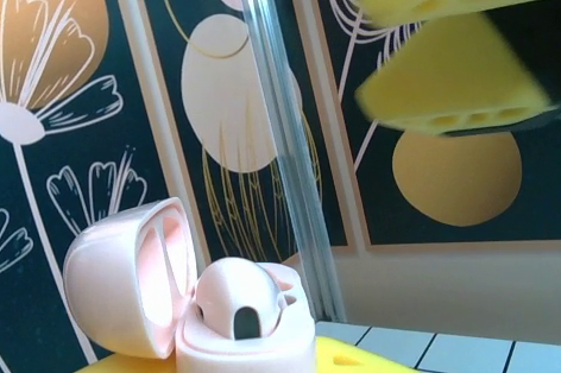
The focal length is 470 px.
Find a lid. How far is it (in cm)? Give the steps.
Position in the image: (131, 273)
Endpoints: (115, 214), (151, 357)
Size in the image = √((151 − 115)² + (357 − 214)²) = 147 px
Actual size ≈ 2.4 cm
Depth = focal length × actual size ÷ size in the image = 470 × 2.4 ÷ 147 = 7.7 cm
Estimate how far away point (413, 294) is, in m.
0.758
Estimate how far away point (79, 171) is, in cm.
52.3
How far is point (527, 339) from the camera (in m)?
0.663
